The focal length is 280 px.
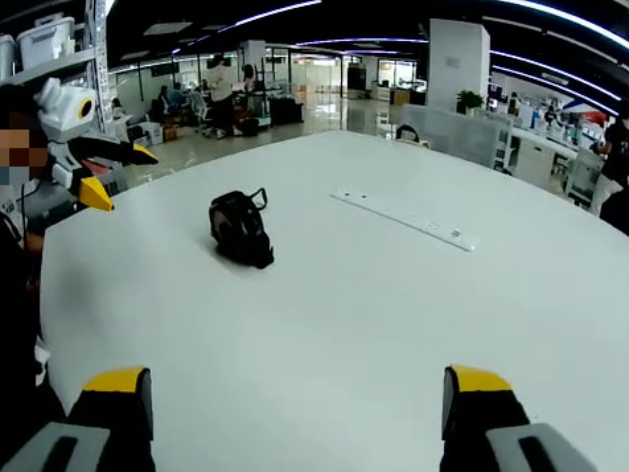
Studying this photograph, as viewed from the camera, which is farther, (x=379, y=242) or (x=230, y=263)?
(x=379, y=242)

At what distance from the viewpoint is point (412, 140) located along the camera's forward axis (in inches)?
39.23

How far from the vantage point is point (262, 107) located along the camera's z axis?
4766 mm

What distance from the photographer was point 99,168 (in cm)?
31.1

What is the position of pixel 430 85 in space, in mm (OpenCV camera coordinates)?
(2108, -2701, 4194)

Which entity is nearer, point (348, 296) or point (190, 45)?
point (348, 296)

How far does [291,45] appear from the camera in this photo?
210.54 inches

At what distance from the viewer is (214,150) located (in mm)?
3727

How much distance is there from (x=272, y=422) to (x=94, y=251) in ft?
1.402

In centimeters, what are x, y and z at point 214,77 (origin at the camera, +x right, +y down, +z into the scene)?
(-162.1, -264.7, 388.6)

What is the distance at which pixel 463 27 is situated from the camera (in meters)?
3.304

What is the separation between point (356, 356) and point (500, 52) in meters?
6.650

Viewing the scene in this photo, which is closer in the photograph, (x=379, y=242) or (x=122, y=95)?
(x=379, y=242)

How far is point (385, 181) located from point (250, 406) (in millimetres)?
562

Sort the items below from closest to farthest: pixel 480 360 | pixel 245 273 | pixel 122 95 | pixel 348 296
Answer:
1. pixel 480 360
2. pixel 348 296
3. pixel 245 273
4. pixel 122 95

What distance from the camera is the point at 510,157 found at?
7.636ft

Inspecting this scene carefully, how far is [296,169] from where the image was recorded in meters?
0.705

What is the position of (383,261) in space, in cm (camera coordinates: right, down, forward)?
(9.7, 3.5, 38.1)

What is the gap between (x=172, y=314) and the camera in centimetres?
28.7

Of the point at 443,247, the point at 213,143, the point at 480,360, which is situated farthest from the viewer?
the point at 213,143

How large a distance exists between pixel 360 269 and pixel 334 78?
6.299 meters

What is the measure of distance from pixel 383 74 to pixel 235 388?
21.122 ft

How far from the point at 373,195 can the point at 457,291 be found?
0.300 metres
